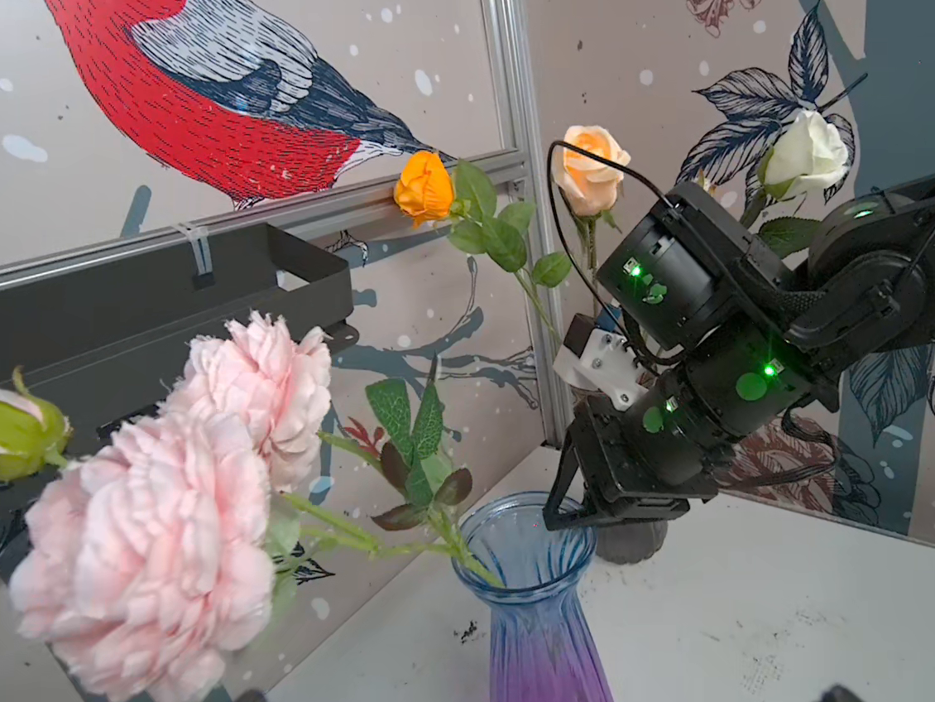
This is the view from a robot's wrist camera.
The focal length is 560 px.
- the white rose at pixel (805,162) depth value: 40.4 cm
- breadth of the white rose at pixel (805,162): 5.1 cm
